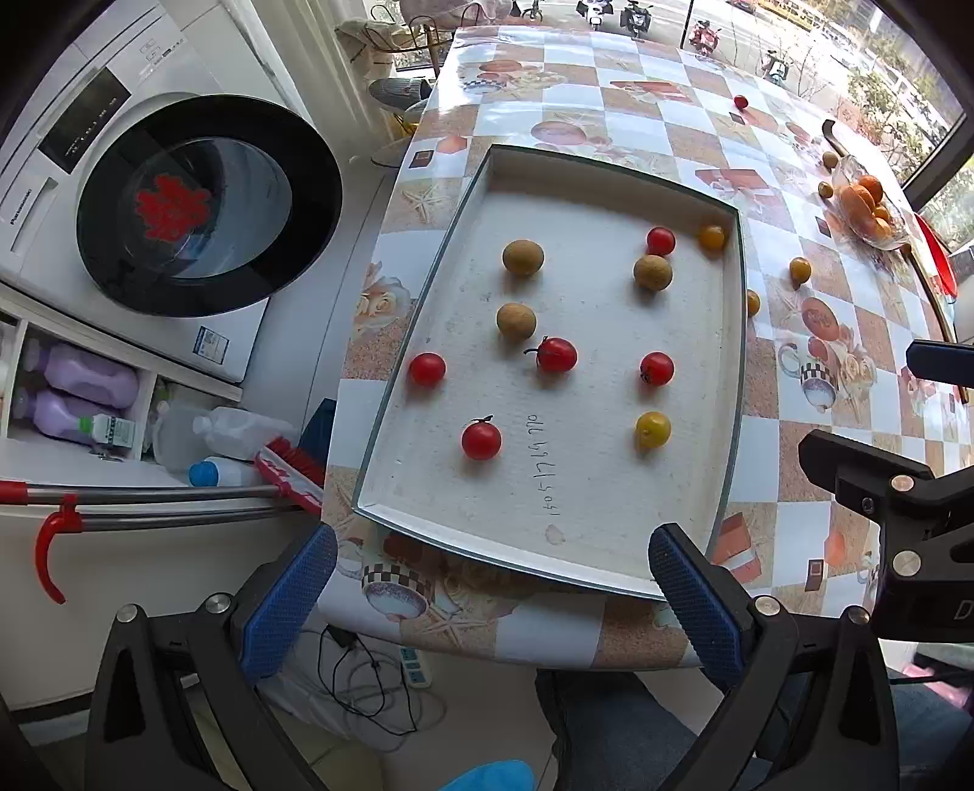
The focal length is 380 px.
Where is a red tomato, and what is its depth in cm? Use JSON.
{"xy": [481, 437], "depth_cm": 21.5}
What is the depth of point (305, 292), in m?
0.90
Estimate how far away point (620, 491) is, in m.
0.22
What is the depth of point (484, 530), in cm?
22.3
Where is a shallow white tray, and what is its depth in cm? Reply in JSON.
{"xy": [566, 429], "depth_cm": 22.9}
